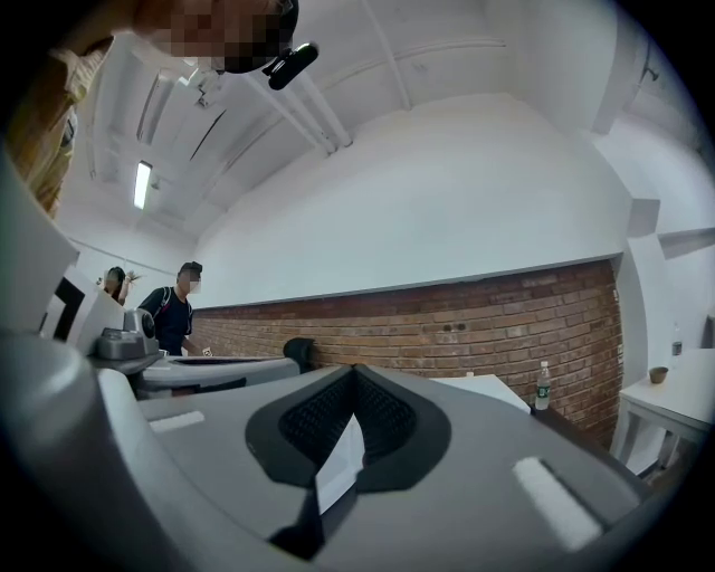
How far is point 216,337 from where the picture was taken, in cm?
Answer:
189.9 cm
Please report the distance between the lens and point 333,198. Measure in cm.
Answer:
123.0 cm
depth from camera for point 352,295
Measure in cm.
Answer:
110.4 cm
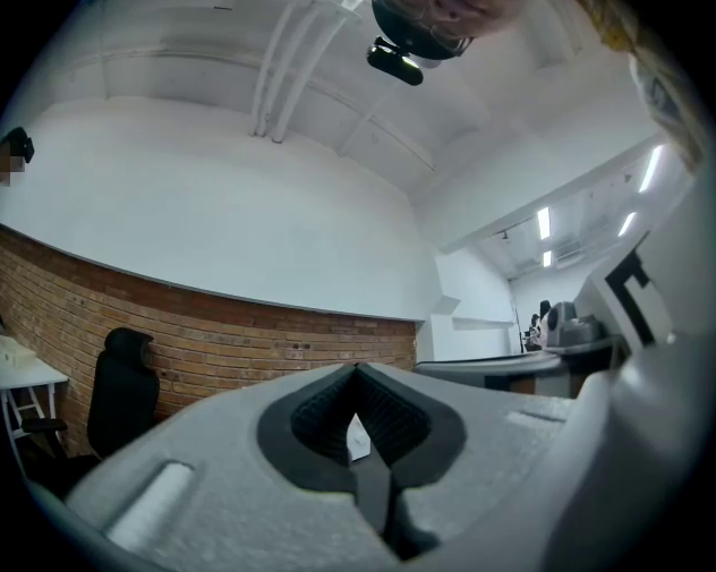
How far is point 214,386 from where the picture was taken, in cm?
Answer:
67.9 cm
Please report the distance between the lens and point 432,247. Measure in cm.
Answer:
171.3 cm
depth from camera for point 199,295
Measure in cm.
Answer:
75.7 cm
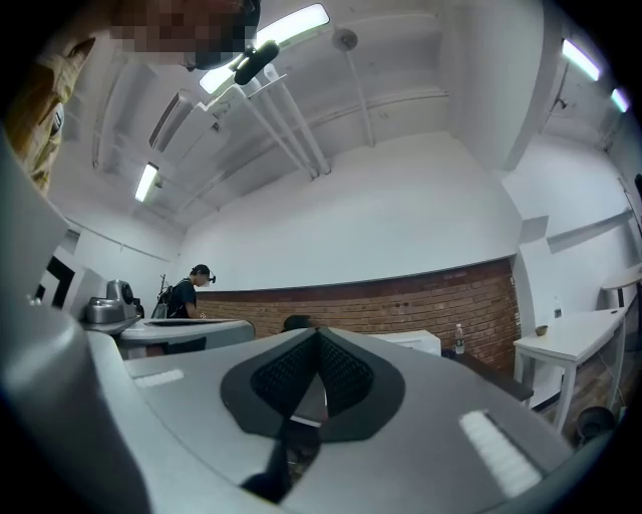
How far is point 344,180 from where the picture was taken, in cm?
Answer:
168.5 cm
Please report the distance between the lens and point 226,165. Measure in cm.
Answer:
196.8 cm
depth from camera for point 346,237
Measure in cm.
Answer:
144.9 cm
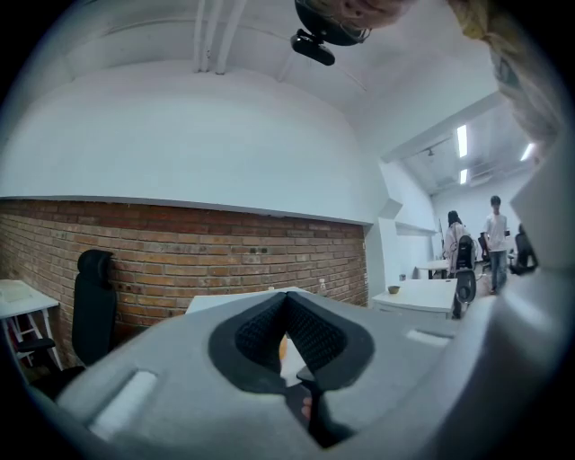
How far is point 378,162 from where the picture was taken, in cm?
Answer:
118.6 cm
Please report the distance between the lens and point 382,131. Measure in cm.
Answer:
112.1 cm
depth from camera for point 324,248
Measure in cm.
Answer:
109.0 cm
